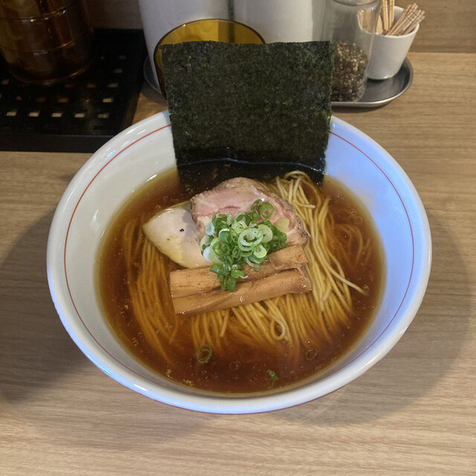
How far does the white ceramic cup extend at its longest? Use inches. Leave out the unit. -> 2.1
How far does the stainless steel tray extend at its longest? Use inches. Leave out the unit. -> 7.6
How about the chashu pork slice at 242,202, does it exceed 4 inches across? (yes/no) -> no
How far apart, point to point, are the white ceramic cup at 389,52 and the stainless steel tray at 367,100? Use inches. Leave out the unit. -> 1.4
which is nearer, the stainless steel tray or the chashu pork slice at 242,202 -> chashu pork slice
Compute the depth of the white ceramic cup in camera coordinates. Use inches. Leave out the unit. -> 19.9
